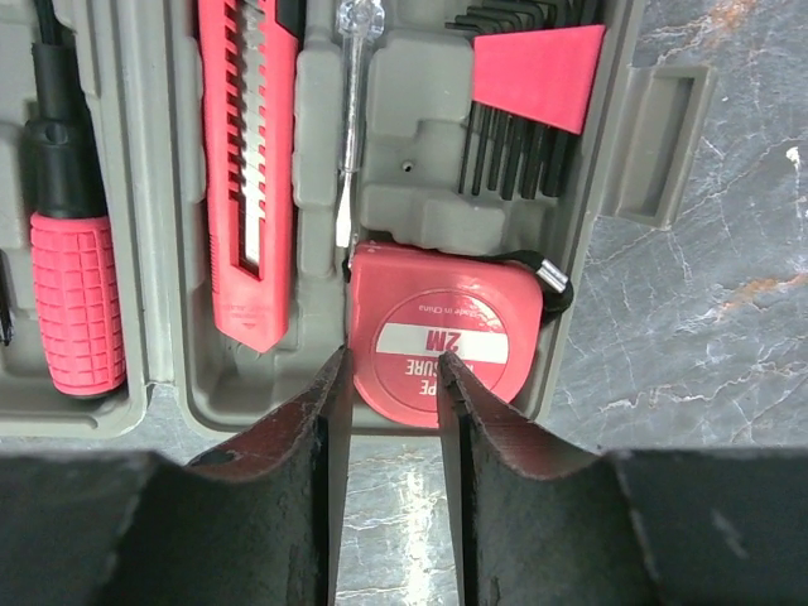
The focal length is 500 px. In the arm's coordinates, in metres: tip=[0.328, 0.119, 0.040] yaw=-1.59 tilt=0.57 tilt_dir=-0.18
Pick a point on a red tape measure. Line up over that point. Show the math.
Red tape measure: pixel (442, 342)
Going straight down, the gripper lands at: (394, 359)
Gap right in the picture: about 0.015 m
Gap up in the picture: about 0.005 m
Picture right, in the arm's axes = (cos(yaw), sin(yaw)) = (cos(-1.59), sin(-1.59)) = (-0.019, -1.000)
Picture up, in the arm's axes = (-sin(yaw), cos(yaw)) = (1.000, -0.019)
Move = gap right * picture right + gap up * picture up = 0.015 * (-0.019, -1.000) + 0.005 * (1.000, -0.019) = (0.005, -0.015) m
Target = tip + move = (0.328, 0.119) + (0.005, -0.015) = (0.333, 0.104) m
Length of the move = sqrt(0.005^2 + (-0.015)^2) = 0.016 m
Lined up before moving (within 0.02 m)? 0.016 < 0.02, so yes
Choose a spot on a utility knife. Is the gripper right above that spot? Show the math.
Utility knife: pixel (246, 190)
Going straight down, the gripper lands at: (394, 359)
Gap right in the picture: about -0.040 m
Gap up in the picture: about 0.051 m
Picture right, in the arm's axes = (cos(yaw), sin(yaw)) = (cos(-1.59), sin(-1.59)) = (-0.019, -1.000)
Picture up, in the arm's axes = (-sin(yaw), cos(yaw)) = (1.000, -0.019)
Move = gap right * picture right + gap up * picture up = -0.040 * (-0.019, -1.000) + 0.051 * (1.000, -0.019) = (0.052, 0.039) m
Target = tip + move = (0.328, 0.119) + (0.052, 0.039) = (0.380, 0.158) m
Length of the move = sqrt(0.052^2 + 0.039^2) = 0.065 m
Lined up (within 0.02 m)? 0.065 >= 0.02, so no
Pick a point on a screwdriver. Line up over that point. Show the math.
Screwdriver: pixel (76, 304)
Going straight down, the gripper lands at: (394, 359)
Gap right in the picture: about -0.087 m
Gap up in the picture: about 0.022 m
Picture right, in the arm's axes = (cos(yaw), sin(yaw)) = (cos(-1.59), sin(-1.59)) = (-0.019, -1.000)
Picture up, in the arm's axes = (-sin(yaw), cos(yaw)) = (1.000, -0.019)
Move = gap right * picture right + gap up * picture up = -0.087 * (-0.019, -1.000) + 0.022 * (1.000, -0.019) = (0.024, 0.087) m
Target = tip + move = (0.328, 0.119) + (0.024, 0.087) = (0.352, 0.206) m
Length of the move = sqrt(0.024^2 + 0.087^2) = 0.090 m
Lined up before moving (within 0.02 m)? 0.090 >= 0.02, so no
